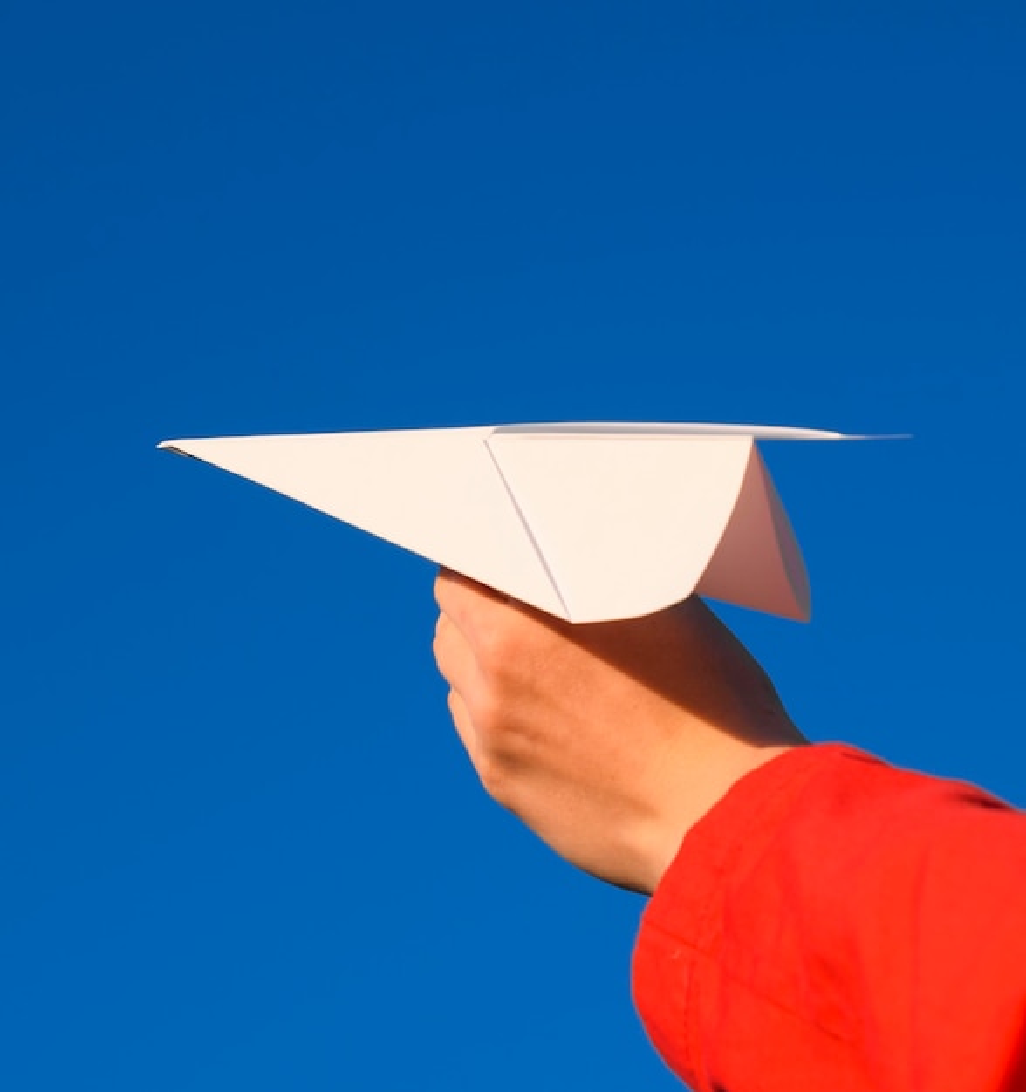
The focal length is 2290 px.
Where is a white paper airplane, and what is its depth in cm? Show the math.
Position in the image: (557, 508)
Endpoints: (159, 445), (793, 539)
Size in pixels = √((793 − 159)² + (539 − 445)²) = 641 px
Physical size ≈ 20.0 cm
Distance = focal length × physical size / size in pixels = 2290 × 20.0 / 641 = 71.5 cm
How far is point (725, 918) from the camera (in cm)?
59.5
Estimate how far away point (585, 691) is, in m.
0.700
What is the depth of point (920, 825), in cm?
55.6
